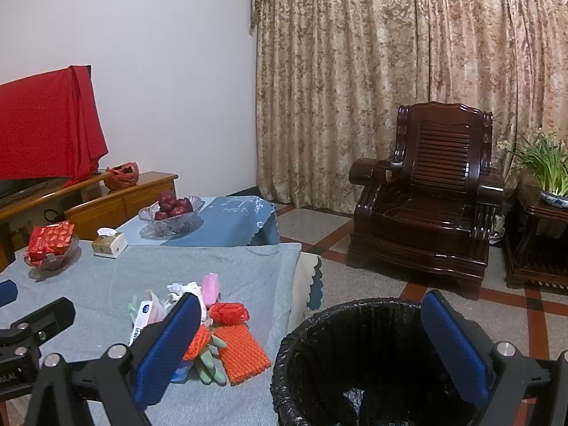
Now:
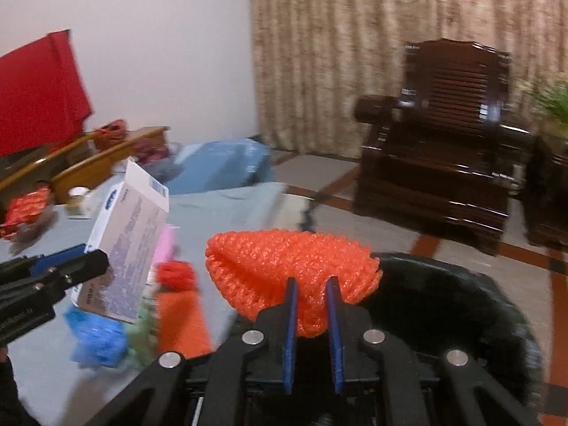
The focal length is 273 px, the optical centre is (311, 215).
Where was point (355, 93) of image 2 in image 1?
[349, 151]
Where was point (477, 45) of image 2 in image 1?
[463, 107]
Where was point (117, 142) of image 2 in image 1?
[128, 185]
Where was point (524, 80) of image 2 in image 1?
[505, 137]
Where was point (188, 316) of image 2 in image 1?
[246, 343]
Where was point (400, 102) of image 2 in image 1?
[391, 163]
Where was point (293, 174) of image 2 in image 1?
[290, 227]
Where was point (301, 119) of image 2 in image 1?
[298, 174]
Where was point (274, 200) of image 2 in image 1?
[296, 258]
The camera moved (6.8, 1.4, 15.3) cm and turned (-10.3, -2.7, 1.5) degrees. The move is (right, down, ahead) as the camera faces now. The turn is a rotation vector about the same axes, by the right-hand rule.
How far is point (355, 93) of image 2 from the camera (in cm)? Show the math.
In image 1: (349, 151)
Lens distortion: too large to triangulate
Depth: about 206.2 cm
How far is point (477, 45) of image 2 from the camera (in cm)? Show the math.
In image 1: (463, 107)
Lens distortion: too large to triangulate
Depth: about 123.1 cm
